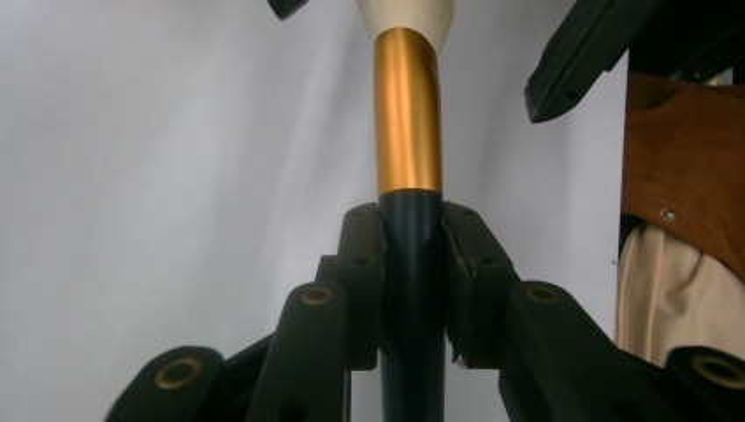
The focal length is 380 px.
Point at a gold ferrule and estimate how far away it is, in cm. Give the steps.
Position in the image: (406, 87)
Edges: (375, 112), (438, 110)
Apparent span = sqrt((438 - 375)**2 + (112 - 110)**2) = 63 px
Real span ~ 1.5 cm
Depth = focal length * real span / apparent span = 380 * 1.5 / 63 = 9.0 cm
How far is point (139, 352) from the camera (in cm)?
14.1
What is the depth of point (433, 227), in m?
0.09
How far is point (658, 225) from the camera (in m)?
0.25
